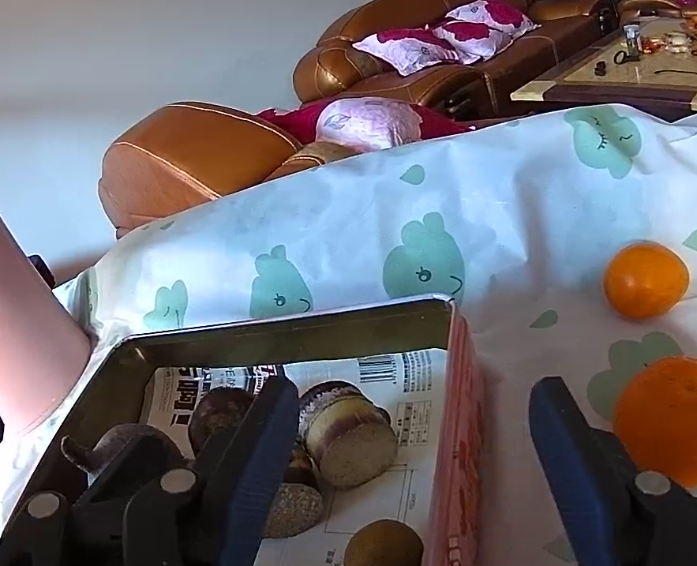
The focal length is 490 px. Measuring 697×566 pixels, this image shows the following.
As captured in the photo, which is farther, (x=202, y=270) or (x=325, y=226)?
(x=202, y=270)

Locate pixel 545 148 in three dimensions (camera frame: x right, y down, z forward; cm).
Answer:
(10.1, -7.0, 22.9)

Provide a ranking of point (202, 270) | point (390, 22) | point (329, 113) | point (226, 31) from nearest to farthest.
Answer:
point (202, 270) < point (329, 113) < point (226, 31) < point (390, 22)

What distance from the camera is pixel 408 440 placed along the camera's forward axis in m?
0.194

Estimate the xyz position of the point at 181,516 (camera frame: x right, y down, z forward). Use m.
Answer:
(-0.029, 0.039, 0.071)

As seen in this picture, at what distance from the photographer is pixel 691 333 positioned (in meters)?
0.170

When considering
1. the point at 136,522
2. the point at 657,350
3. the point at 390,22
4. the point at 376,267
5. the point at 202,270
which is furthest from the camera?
the point at 390,22

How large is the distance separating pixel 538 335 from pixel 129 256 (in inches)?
11.93

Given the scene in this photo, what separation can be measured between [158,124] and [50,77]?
1.112 metres

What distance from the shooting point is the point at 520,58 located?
7.061ft

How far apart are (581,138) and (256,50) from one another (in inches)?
98.91

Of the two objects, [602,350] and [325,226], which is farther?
[325,226]

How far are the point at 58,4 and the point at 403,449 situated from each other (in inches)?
96.56

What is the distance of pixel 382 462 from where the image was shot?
18.1 cm

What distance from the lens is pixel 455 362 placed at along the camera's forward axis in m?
0.159

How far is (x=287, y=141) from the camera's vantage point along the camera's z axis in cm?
117.2

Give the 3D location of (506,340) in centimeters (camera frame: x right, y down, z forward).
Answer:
(7.2, 2.7, 21.4)

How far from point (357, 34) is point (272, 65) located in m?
0.487

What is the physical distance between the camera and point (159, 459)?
0.145m

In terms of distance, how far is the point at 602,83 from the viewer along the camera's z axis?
4.262 feet

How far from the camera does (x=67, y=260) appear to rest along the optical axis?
2.045 m

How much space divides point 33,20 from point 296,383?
7.764 ft

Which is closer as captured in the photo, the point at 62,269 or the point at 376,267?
the point at 376,267
